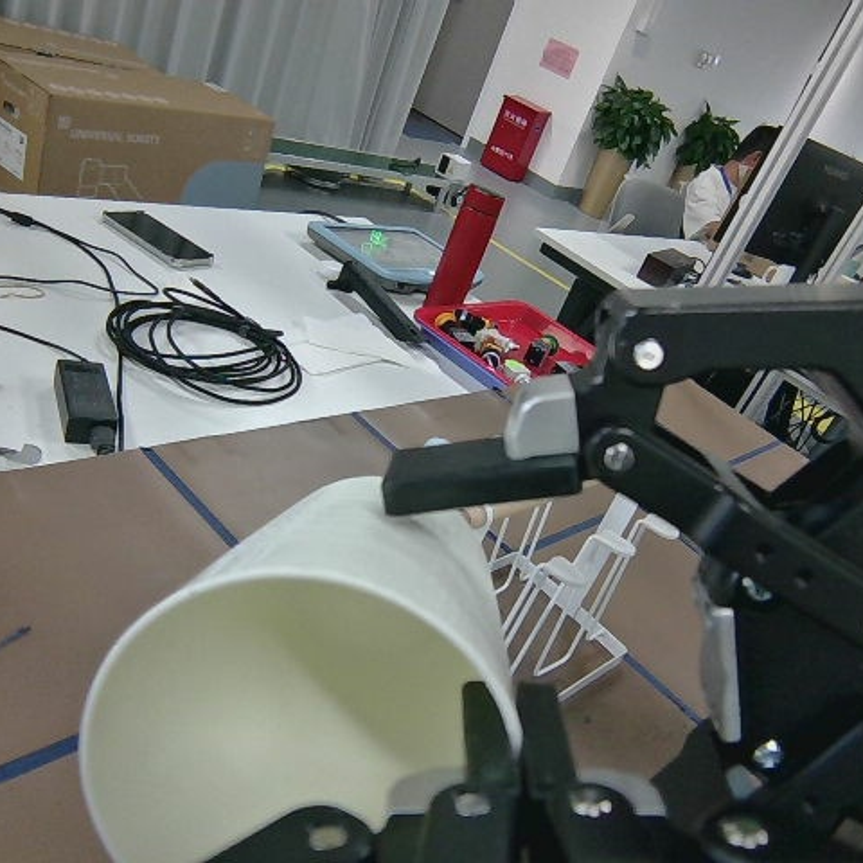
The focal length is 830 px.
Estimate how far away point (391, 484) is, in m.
0.155
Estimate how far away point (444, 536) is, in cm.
18.2
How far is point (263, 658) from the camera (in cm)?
18.7
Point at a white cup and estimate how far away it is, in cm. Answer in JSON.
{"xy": [295, 678], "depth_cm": 19.0}
